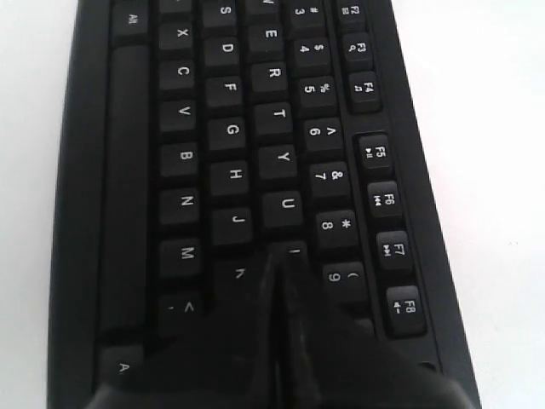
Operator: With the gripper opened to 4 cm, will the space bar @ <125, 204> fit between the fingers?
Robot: yes
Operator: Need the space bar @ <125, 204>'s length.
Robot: I'd put the space bar @ <125, 204> at 11.2 cm.
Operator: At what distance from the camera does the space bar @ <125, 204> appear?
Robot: 15.6 cm.
